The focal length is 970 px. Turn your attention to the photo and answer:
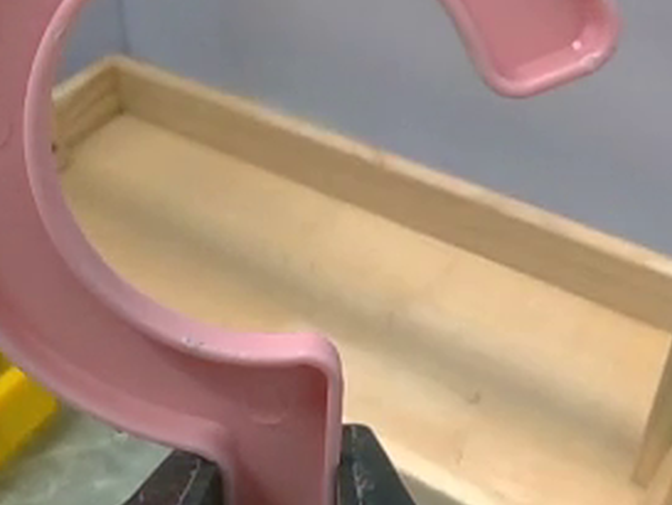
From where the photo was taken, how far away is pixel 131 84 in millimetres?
833

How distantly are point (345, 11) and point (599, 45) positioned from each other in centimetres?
68.3

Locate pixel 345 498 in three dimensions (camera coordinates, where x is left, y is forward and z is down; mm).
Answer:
(-1, 108, 28)

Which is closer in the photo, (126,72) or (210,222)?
(210,222)

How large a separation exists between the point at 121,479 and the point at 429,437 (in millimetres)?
188

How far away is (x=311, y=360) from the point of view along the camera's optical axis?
11.6cm

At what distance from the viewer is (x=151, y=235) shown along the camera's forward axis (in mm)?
733

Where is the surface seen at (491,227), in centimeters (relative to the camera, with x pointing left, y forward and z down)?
(-10.9, 68.6, -1.6)

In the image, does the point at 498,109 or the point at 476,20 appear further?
the point at 498,109

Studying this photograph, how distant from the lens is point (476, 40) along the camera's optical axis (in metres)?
0.106

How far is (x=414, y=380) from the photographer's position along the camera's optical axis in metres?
0.617

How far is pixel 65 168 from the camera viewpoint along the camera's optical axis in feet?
2.625

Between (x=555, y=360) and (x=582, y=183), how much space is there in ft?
0.515

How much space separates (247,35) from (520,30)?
30.09 inches

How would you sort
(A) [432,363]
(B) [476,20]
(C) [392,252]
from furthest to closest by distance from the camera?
(C) [392,252] > (A) [432,363] > (B) [476,20]

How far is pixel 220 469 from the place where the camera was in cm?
11.9

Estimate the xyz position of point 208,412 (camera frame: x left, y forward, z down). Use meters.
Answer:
(0.016, 0.118, 0.020)

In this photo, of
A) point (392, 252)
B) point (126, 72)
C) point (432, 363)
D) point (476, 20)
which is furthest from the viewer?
point (126, 72)

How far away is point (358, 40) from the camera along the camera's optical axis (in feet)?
2.546

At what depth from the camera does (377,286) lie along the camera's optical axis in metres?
0.683

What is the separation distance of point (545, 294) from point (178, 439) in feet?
1.901

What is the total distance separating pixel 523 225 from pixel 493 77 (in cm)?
57.3

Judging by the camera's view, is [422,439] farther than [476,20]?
Yes
